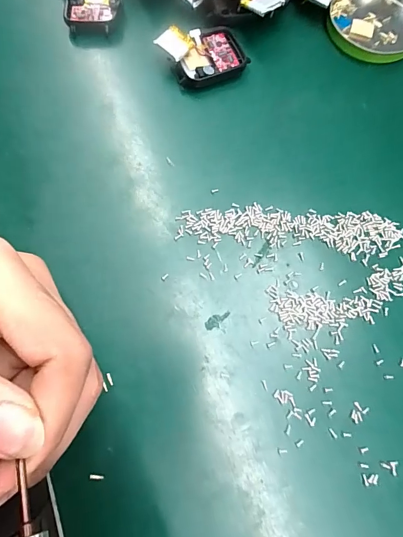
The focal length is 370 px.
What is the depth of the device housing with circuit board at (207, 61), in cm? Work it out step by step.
Edge pixels: (155, 45), (240, 45)
Real size ≈ 5.5 cm
Size in the image = 240 - 155 = 85 px
Distance = focal length × real size / size in the image = 370 × 5.5 / 85 = 23.9 cm
